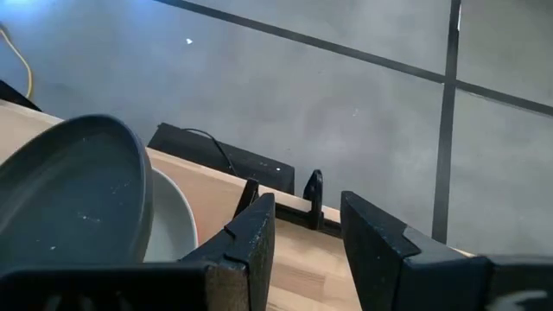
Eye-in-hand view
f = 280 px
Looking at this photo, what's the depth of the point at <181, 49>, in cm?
169.5cm.
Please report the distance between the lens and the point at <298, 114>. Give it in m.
1.553m.
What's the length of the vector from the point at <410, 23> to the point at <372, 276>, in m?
2.283m.
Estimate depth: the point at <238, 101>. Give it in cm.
156.1cm.
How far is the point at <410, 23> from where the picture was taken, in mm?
1951mm.
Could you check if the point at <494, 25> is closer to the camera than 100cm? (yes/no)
No.
